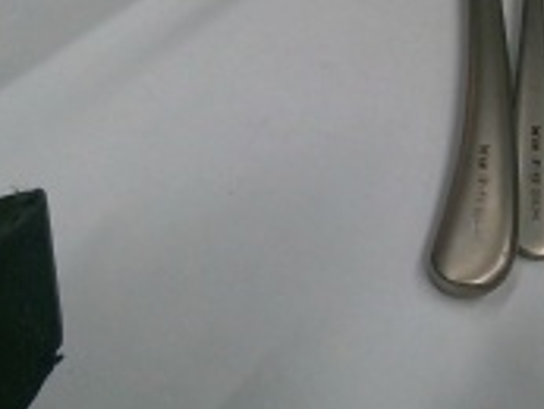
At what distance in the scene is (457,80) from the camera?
0.189 m

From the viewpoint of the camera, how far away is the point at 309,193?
16.4cm

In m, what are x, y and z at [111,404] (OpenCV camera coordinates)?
(-0.030, 0.037, 0.133)

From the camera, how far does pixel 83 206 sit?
0.524ft

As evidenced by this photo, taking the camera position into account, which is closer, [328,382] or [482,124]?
[328,382]

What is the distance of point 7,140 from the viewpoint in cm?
17.1

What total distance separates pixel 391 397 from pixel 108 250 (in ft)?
0.223

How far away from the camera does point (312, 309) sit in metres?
0.145

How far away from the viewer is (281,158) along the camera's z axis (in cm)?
17.0

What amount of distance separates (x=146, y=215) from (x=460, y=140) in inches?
3.22

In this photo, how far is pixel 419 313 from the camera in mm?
145

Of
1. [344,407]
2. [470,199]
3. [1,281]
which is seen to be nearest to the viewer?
[1,281]

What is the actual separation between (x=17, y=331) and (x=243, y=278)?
75mm

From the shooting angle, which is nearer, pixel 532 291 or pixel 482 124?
pixel 532 291

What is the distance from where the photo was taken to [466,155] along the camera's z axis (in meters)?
0.165

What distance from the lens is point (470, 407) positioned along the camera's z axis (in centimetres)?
13.3

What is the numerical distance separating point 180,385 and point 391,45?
114 mm

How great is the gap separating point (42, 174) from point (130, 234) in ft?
0.091

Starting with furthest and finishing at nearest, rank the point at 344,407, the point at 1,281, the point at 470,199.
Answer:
the point at 470,199, the point at 344,407, the point at 1,281

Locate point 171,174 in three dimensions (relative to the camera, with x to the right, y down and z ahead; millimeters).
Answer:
(-24, -7, 166)

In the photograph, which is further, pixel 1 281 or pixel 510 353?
pixel 510 353

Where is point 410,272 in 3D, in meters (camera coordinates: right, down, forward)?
(0.031, 0.015, 0.151)

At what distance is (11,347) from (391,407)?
0.261 ft
